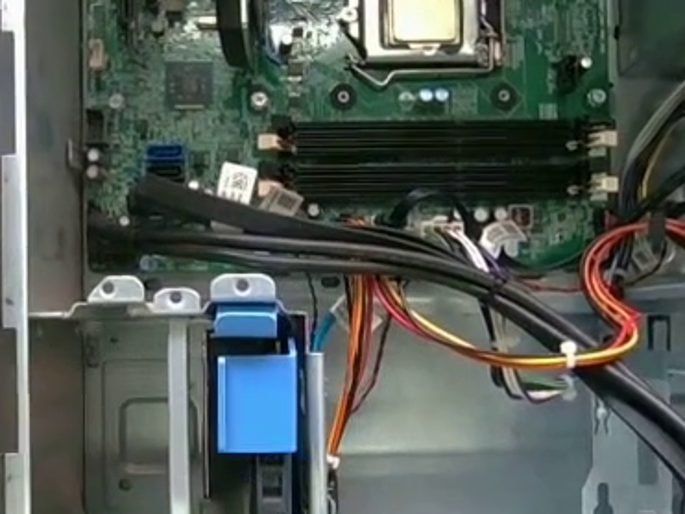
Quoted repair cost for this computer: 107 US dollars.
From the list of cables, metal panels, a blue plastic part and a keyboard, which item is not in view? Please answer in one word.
Keyboard
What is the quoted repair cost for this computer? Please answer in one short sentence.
The quoted repair cost is 107 US dollars.
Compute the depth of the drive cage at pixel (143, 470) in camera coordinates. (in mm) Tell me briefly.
Around 334 mm.
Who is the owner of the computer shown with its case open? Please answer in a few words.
The photo cannot show that.
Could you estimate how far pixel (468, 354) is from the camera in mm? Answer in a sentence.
Pixel (468, 354) sits about 268 mm away.
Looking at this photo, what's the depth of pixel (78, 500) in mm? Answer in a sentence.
The camera is 306 mm from pixel (78, 500).
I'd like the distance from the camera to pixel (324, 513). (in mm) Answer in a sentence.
It's 203 mm away.
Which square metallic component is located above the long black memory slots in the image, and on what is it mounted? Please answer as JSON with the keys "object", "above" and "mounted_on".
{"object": "processor in its socket", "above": "black memory slots", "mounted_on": "green circuit board"}
